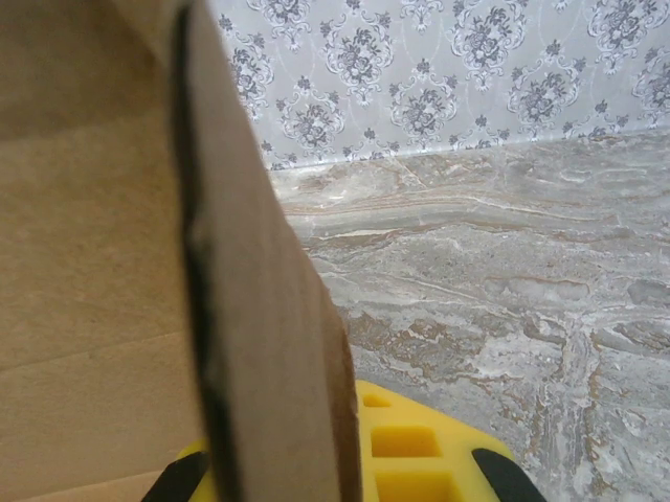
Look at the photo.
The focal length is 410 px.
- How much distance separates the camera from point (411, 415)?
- 7.4 centimeters
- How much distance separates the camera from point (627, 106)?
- 40.1 centimeters
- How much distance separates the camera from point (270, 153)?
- 46.1 centimeters
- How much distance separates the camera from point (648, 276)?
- 28.3 centimeters
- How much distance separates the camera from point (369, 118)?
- 42.6 centimeters
